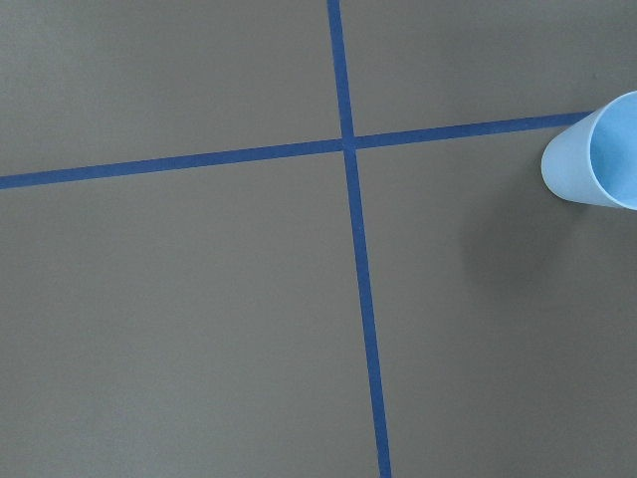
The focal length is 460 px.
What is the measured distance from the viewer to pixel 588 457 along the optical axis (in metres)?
0.390

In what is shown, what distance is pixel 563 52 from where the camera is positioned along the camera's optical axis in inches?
14.83

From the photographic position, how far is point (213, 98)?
0.373 meters

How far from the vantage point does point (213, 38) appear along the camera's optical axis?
0.372 metres

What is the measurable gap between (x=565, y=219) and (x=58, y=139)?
42.0cm

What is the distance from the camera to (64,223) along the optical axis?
0.375 metres

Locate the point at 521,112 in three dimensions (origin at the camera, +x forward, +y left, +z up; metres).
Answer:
(0.378, -0.166, 0.106)

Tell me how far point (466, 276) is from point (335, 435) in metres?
0.171

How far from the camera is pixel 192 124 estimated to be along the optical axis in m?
0.374

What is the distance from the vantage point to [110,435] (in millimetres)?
382

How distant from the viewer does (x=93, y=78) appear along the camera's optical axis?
0.371 metres

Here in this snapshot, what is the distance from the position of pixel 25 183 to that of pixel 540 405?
46.3 cm

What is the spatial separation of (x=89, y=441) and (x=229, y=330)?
0.149m

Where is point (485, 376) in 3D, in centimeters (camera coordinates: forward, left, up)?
(38.6, -13.9, -11.4)

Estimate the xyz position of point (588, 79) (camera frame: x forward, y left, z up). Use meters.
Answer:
(0.378, -0.222, 0.133)

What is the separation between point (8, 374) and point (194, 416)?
157mm

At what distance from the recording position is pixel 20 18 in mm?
368

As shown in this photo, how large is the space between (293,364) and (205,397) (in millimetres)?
77
